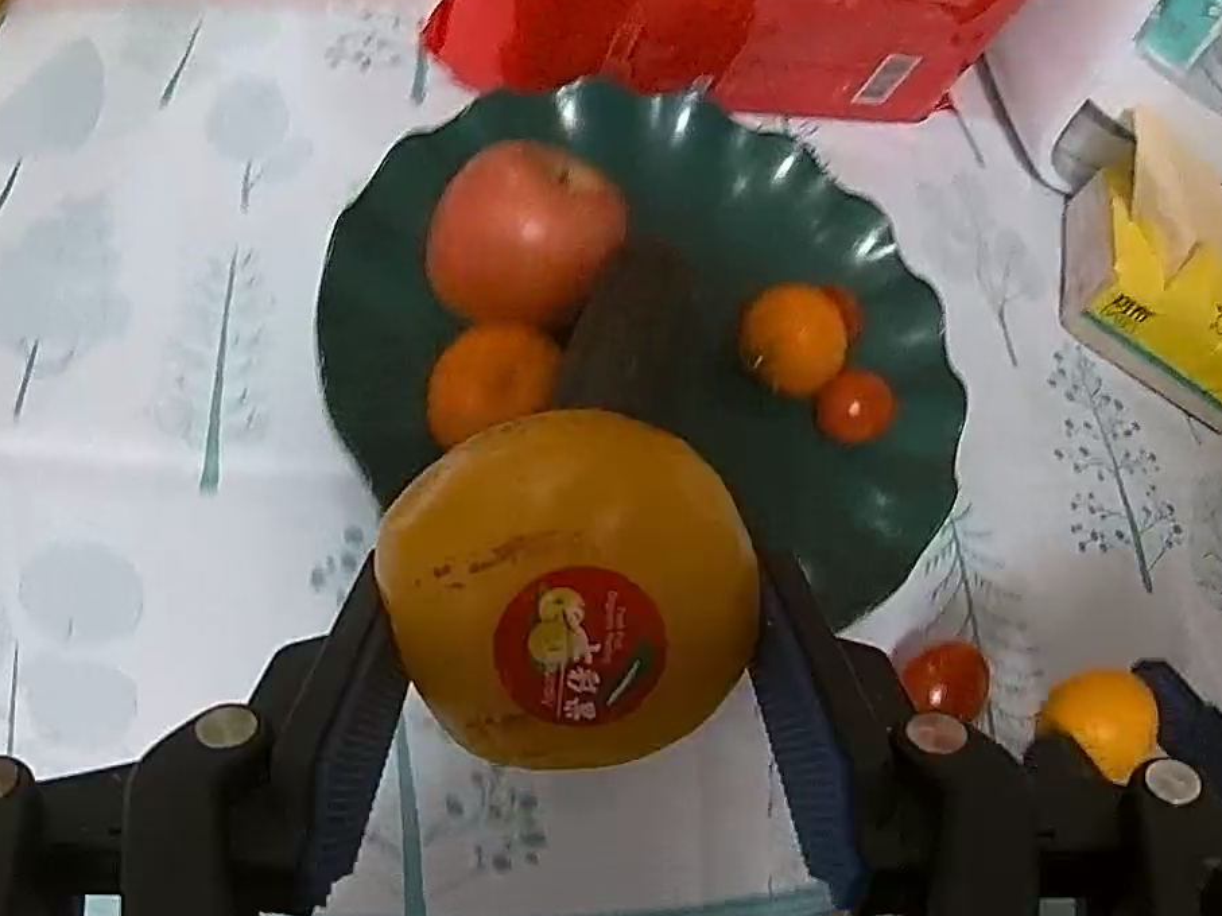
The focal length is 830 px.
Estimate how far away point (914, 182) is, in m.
0.403
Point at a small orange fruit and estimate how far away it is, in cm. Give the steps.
Position in the image: (794, 341)
Opposite edges: (752, 302), (835, 373)
Span in pixels = √((835 − 752)² + (373 − 302)²) = 109 px
Physical span ≈ 4.0 cm
Distance from the camera = focal length × physical span ÷ span in pixels = 830 × 4.0 ÷ 109 = 30.5 cm
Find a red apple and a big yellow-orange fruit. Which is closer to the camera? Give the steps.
Red apple: at (524, 225), depth ≈ 25.7 cm
Big yellow-orange fruit: at (570, 583), depth ≈ 9.4 cm
Compare the depths: 9.4 < 25.7
Closer to the camera: big yellow-orange fruit
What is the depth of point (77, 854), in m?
0.062
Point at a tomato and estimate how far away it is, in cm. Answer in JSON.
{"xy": [951, 682], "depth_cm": 23.9}
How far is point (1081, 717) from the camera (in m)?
0.161
